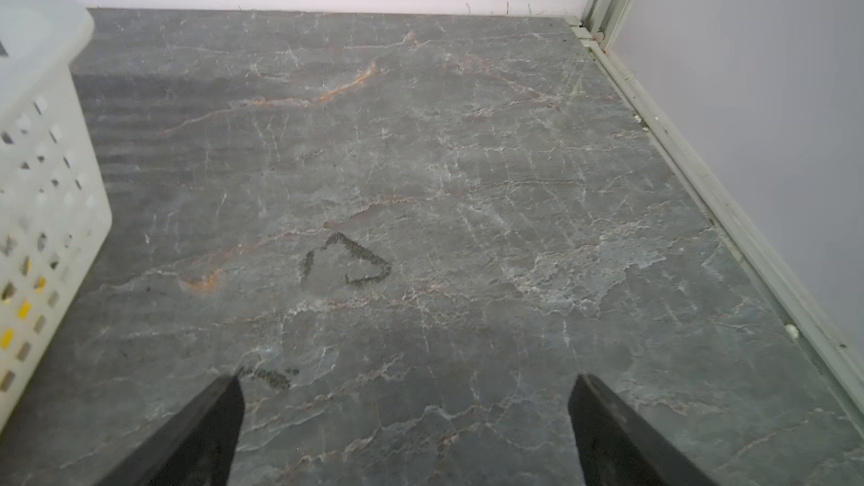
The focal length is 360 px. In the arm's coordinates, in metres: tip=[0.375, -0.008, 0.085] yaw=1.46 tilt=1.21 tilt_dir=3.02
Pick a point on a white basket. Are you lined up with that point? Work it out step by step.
White basket: pixel (1, 218)
Spot straight below the gripper: (398, 449)
Gap right in the picture: about -0.148 m
Gap up in the picture: about 0.058 m
Picture right, in the arm's axes = (cos(yaw), sin(yaw)) = (cos(1.46), sin(1.46)) = (0.111, 0.994)
Picture up, in the arm's axes = (-sin(yaw), cos(yaw)) = (-0.994, 0.111)
Move = gap right * picture right + gap up * picture up = -0.148 * (0.111, 0.994) + 0.058 * (-0.994, 0.111) = (-0.074, -0.141) m
Target = tip + move = (0.375, -0.008) + (-0.074, -0.141) = (0.301, -0.149) m
Length of the move = sqrt((-0.074)^2 + (-0.141)^2) = 0.159 m
Lined up (within 0.02 m)? 0.159 >= 0.02, so no
